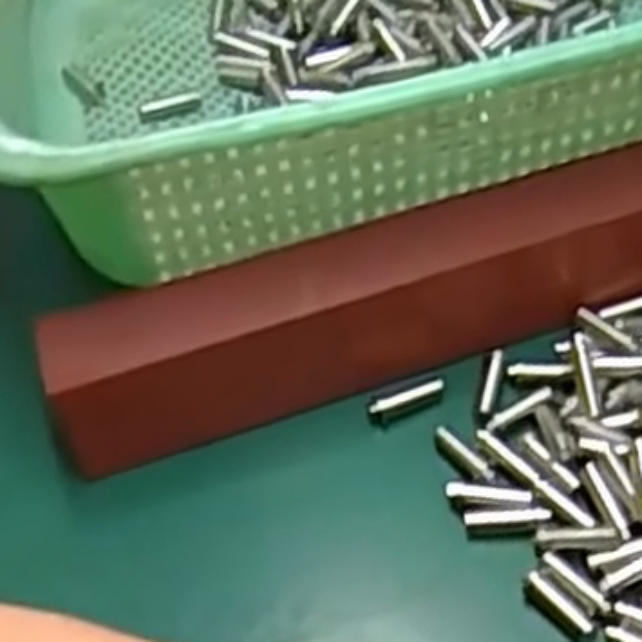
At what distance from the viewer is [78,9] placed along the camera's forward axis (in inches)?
18.38

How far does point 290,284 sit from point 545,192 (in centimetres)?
7.5

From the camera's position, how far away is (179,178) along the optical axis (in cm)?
32.5

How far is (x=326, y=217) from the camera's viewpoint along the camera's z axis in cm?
34.8

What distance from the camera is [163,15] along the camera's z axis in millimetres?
461

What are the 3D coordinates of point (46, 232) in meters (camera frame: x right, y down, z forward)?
(-0.079, -0.026, 0.376)

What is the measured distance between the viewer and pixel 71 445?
13.03 inches

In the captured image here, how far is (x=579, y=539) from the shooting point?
30.1cm

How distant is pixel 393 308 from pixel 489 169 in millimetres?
51

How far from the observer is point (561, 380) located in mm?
337

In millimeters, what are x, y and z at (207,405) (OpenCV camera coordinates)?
(-29, 22, 333)

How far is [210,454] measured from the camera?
1.122 ft

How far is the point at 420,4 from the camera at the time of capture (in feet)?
1.50

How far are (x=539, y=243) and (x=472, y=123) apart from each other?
0.119ft

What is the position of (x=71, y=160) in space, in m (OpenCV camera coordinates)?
(-0.058, -0.037, 0.300)

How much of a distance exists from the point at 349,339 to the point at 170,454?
57 mm
